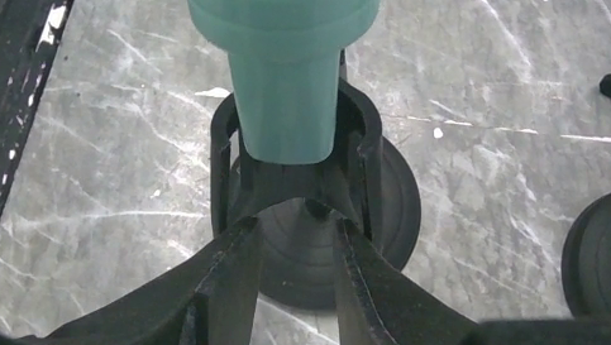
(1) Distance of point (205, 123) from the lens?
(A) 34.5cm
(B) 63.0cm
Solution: A
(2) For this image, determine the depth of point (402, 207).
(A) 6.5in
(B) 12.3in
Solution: B
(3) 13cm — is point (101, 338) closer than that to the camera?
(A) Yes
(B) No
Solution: A
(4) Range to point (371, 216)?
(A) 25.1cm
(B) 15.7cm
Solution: B
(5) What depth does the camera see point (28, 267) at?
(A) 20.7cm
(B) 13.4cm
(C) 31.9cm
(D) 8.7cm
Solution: C
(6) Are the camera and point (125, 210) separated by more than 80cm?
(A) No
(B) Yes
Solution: A
